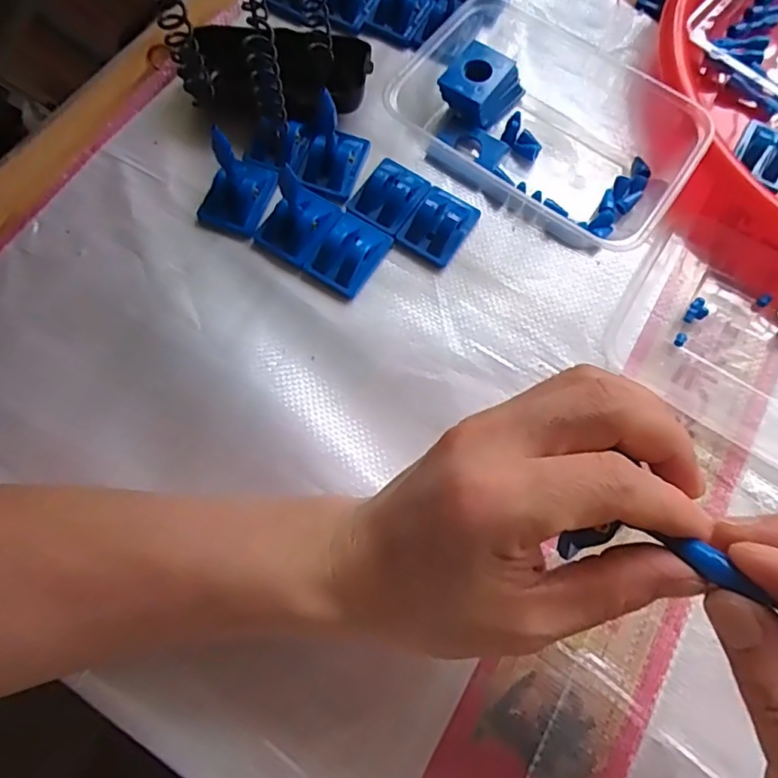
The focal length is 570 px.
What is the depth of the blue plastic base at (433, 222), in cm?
32.9
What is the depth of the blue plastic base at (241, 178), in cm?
30.9
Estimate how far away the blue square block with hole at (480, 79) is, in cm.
35.5
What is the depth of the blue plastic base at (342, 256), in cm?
31.8
